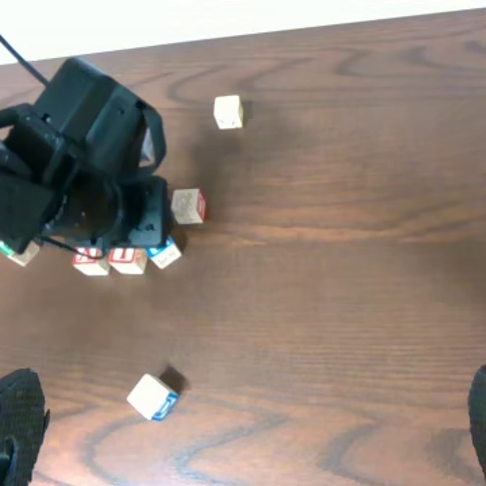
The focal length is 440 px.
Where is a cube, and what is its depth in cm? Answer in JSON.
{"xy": [128, 258], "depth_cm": 47.8}
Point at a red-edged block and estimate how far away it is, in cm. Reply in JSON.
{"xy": [89, 265], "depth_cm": 49.0}
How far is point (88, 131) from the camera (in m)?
0.300
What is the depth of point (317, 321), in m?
0.439
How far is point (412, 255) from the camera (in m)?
0.451
